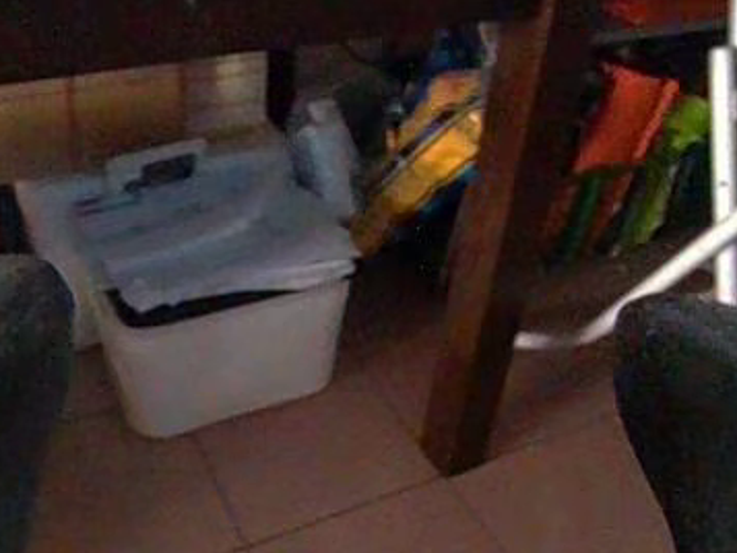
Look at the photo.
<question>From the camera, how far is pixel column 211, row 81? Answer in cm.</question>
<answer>About 123.2 cm from the camera.</answer>
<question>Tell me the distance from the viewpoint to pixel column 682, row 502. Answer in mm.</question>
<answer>Close to 92 mm.</answer>
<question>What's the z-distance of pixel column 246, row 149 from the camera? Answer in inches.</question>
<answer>Looks like 44.7 in.</answer>
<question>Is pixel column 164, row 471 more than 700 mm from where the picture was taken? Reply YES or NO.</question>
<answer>YES</answer>
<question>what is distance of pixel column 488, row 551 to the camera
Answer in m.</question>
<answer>The depth is 1.005 m.</answer>
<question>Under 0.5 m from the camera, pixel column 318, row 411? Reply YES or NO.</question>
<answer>NO</answer>
